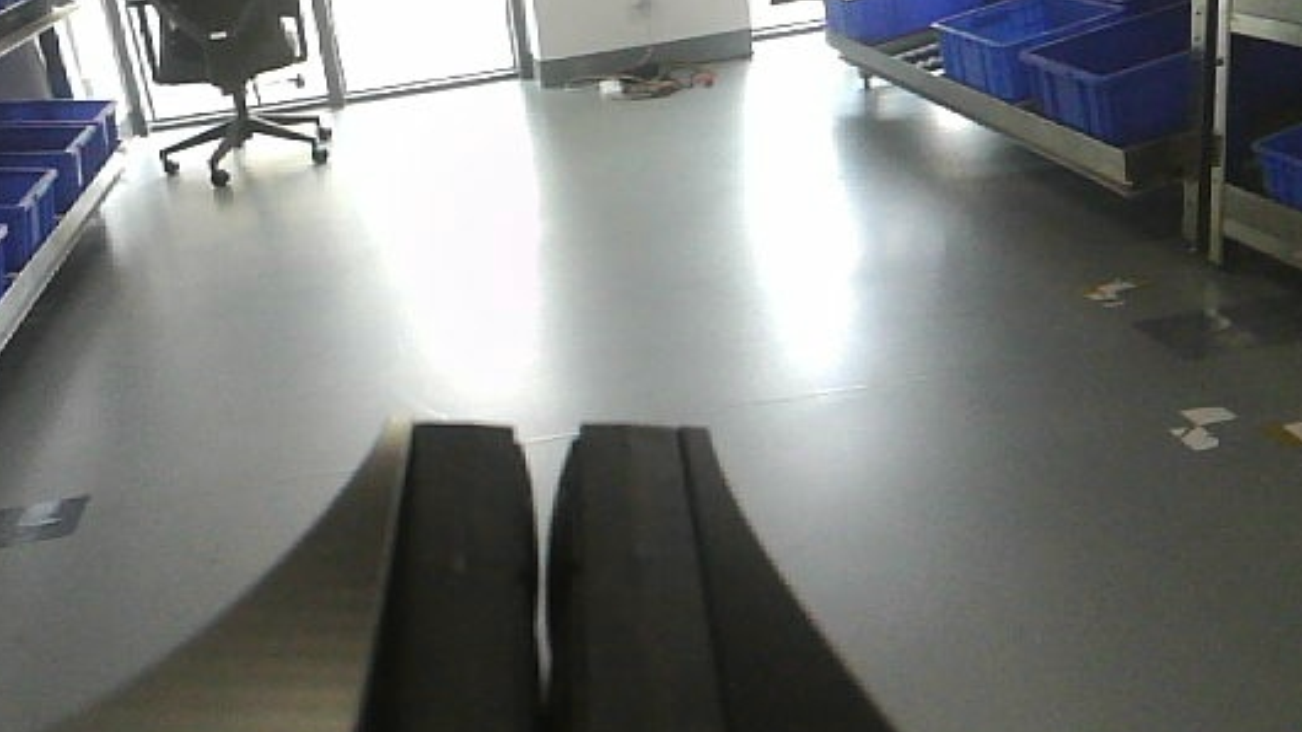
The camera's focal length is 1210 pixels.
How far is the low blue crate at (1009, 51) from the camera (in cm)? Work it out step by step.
True size ≈ 44.0 cm
Edges: (947, 71), (1107, 21)
Apparent size = sqrt((1107 - 947)^2 + (71 - 21)^2) = 168 px
Distance = focal length * true size / apparent size = 1210 * 44.0 / 168 = 316.9 cm
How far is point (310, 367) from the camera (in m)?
2.565
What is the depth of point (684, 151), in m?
3.804
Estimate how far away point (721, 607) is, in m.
0.088
